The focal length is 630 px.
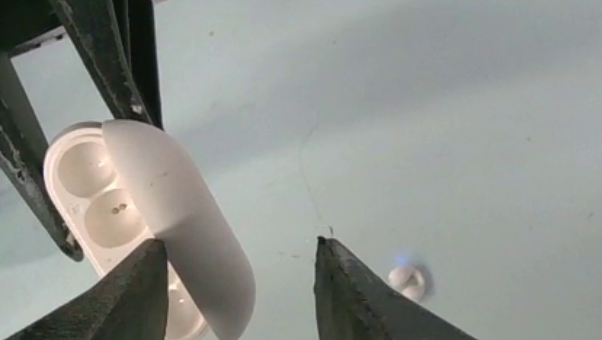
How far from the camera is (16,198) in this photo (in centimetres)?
59.5

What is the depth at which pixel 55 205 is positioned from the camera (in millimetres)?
153

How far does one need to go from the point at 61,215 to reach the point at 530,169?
41.3cm

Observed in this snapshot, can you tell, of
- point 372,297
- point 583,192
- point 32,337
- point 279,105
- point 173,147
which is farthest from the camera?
point 279,105

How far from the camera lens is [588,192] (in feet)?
1.563

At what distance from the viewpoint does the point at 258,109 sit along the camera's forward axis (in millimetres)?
584

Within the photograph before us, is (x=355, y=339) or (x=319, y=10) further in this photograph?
(x=319, y=10)

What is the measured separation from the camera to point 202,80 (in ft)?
2.031

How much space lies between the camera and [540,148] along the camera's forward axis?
0.503 metres

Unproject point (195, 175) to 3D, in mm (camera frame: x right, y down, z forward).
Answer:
(-25, 1, 147)

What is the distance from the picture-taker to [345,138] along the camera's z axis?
0.546 metres

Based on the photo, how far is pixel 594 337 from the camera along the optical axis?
423 mm

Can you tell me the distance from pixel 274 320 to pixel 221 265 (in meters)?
0.336

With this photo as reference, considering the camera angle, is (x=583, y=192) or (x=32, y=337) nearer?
(x=32, y=337)

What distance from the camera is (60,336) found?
0.274 feet

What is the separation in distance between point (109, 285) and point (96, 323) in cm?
1.9

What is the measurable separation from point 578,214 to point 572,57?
147 millimetres

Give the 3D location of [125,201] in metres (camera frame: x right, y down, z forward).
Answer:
(-0.045, 0.008, 0.155)

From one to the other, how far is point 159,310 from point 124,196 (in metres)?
0.039

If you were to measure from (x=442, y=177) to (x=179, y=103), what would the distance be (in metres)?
0.263

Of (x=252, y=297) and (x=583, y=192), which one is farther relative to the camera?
(x=583, y=192)

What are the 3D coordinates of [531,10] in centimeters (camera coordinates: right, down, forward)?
(20.2, -14.1, 57.5)

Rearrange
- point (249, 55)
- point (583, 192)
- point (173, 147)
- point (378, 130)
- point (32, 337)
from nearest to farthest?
1. point (32, 337)
2. point (173, 147)
3. point (583, 192)
4. point (378, 130)
5. point (249, 55)
